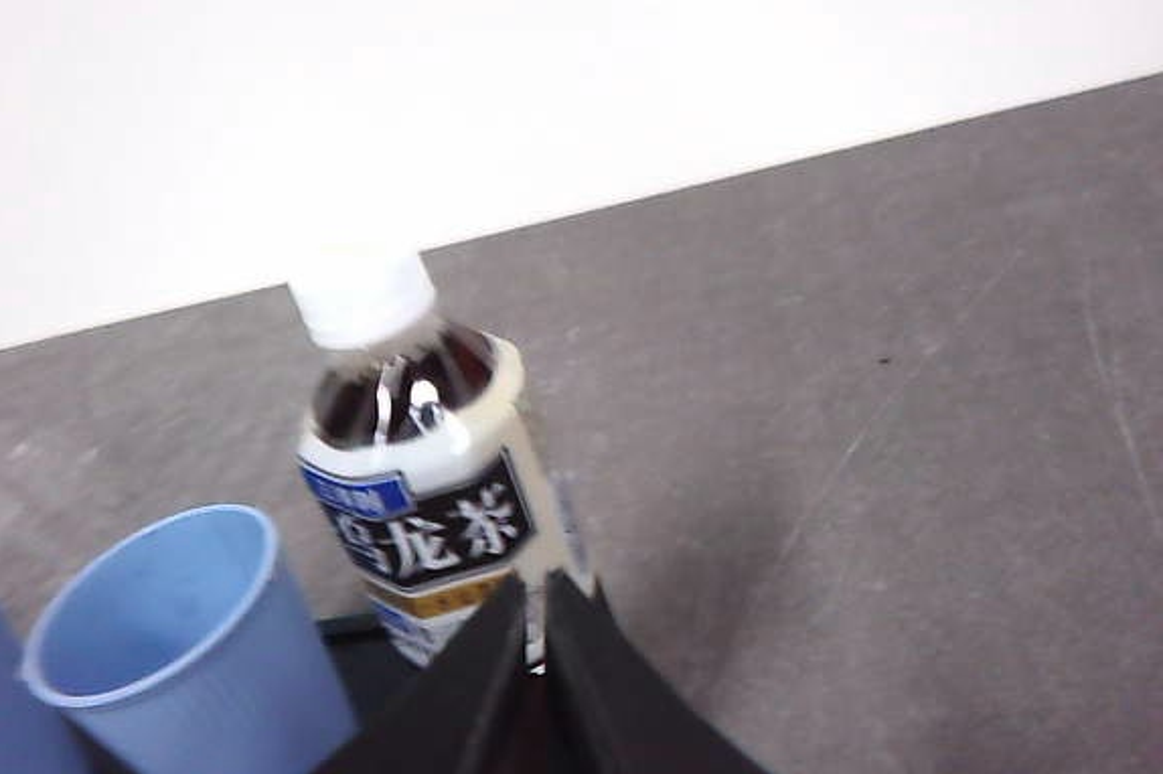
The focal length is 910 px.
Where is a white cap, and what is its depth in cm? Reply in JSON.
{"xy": [361, 292], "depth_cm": 20.5}
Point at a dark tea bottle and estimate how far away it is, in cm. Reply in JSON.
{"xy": [424, 489], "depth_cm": 20.9}
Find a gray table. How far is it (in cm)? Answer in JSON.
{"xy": [880, 428], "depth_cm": 41.2}
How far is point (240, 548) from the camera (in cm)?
32.1
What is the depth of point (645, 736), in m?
0.080
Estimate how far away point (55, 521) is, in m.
0.560
